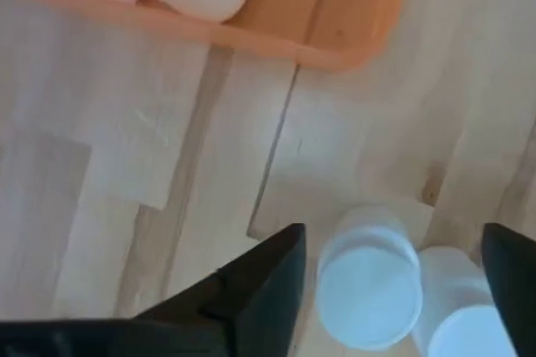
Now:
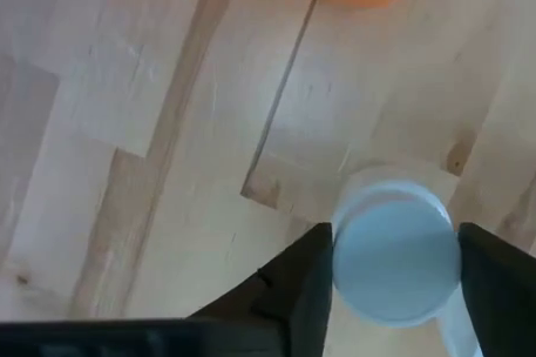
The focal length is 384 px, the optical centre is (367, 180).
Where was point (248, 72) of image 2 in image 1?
[246, 131]
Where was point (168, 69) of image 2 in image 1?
[179, 135]
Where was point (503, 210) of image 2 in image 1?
[477, 232]
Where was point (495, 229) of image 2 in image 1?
[471, 249]
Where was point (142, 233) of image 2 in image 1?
[164, 275]
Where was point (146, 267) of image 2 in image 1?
hidden
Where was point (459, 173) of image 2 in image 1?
[433, 203]
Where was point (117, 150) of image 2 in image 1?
[141, 206]
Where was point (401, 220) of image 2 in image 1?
[373, 251]
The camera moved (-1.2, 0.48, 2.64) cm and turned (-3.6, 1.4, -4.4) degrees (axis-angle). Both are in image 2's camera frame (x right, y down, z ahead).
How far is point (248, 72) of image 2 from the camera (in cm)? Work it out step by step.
In image 1: (246, 131)
Lens distortion: small
With the camera's turn undone = (246, 131) rotated by (3.6, -1.4, 4.4) degrees = (239, 96)
Parallax in y = 96 - 72 = 24 px
Pixels from centre = 96 - 180 = -84 px
Depth = (focal length × move down - pixels from centre × move ahead) / parallax = (384 × 0.48 - (-84) × 2.64) / 24 = (184.32 - (-221.76)) / 24 = 406.08 / 24 = 16.9 cm
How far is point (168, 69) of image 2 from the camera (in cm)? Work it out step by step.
In image 1: (179, 135)
Lens distortion: small
With the camera's turn undone = (179, 135) rotated by (3.6, -1.4, 4.4) degrees = (170, 95)
Parallax in y = 95 - 69 = 26 px
Pixels from centre = 95 - 180 = -85 px
Depth = (focal length × move down - pixels from centre × move ahead) / parallax = (384 × 0.48 - (-85) × 2.64) / 26 = (184.32 - (-224.4)) / 26 = 408.72 / 26 = 15.7 cm
